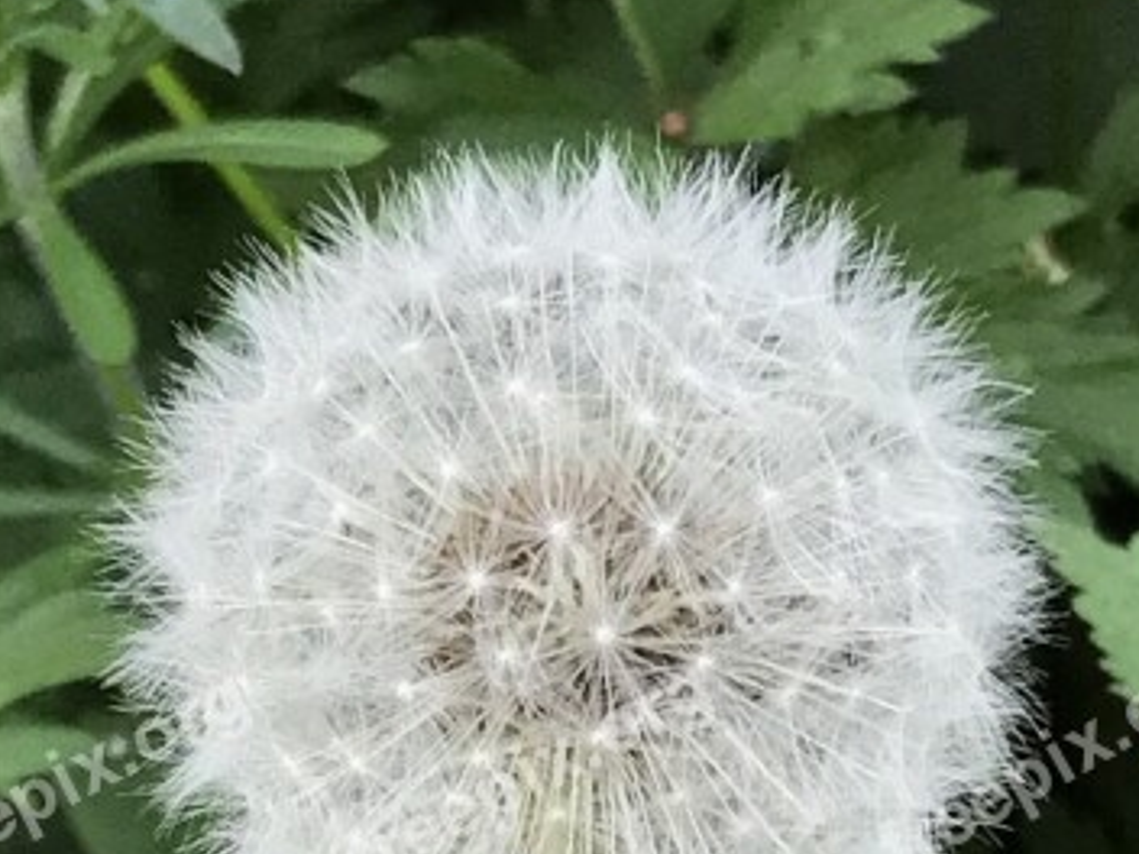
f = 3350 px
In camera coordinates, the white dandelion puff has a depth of 16.7 cm.
